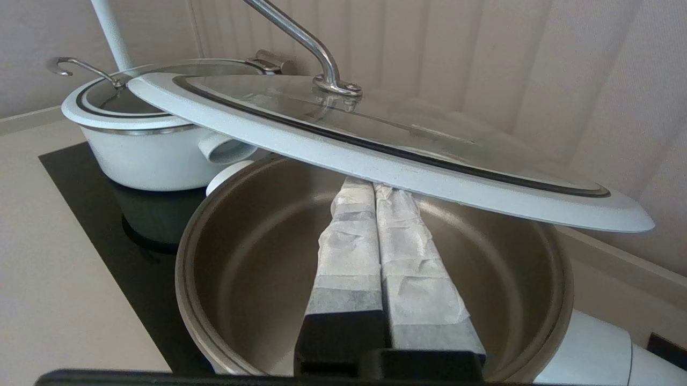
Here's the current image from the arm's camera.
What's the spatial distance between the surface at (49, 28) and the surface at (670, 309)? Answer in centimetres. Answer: 116.0 cm
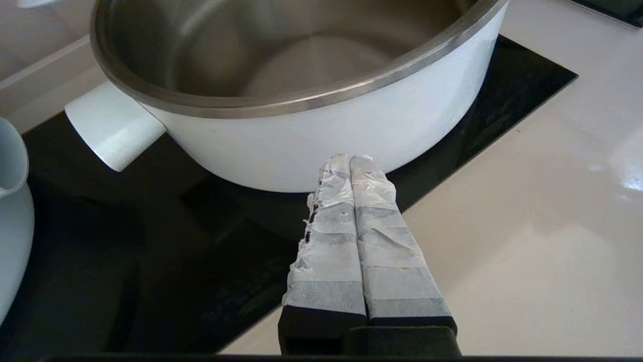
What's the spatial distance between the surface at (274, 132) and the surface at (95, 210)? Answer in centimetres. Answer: 22.2 cm
